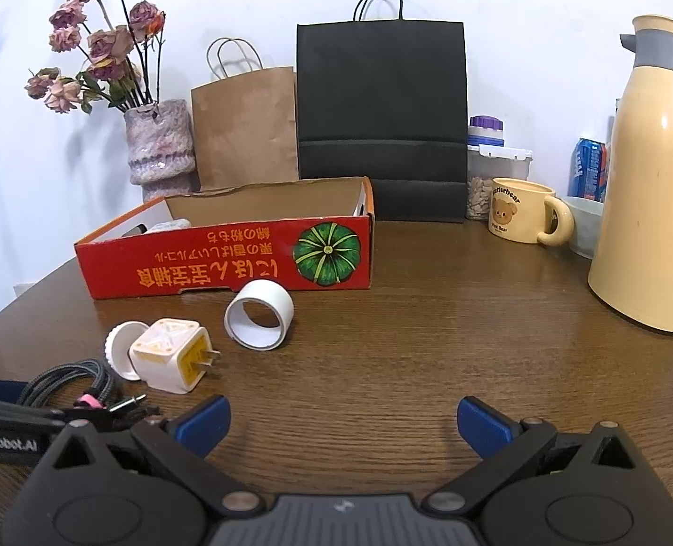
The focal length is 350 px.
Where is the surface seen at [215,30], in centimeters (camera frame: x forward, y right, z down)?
(54.1, -23.8, -48.9)

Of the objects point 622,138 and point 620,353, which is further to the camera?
point 622,138

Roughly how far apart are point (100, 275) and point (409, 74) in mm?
486

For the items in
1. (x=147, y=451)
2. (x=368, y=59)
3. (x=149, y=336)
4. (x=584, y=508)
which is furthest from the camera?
(x=368, y=59)

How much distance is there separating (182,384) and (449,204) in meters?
0.452

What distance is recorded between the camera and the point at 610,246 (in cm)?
26.7

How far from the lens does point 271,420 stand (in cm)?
18.3

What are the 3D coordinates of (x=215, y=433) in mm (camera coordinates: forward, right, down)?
(110, -44, 56)

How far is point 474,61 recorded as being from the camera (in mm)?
514

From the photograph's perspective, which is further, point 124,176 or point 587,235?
point 124,176

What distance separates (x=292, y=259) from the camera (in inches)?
12.27

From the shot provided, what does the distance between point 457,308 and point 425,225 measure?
9.82 inches

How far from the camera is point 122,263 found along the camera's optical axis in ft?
1.049

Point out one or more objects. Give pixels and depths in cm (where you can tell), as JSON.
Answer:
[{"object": "brown paper bag", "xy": [246, 127], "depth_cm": 56.0}, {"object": "cream thermos jug", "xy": [660, 174]}, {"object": "black paper bag", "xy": [382, 122], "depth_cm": 48.6}, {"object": "bear mug", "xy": [525, 211], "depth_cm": 42.0}]

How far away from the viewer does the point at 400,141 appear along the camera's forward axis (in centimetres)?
49.3

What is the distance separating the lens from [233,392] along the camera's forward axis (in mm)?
204

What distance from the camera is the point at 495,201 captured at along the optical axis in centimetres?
45.5

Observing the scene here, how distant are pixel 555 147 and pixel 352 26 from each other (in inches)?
16.93
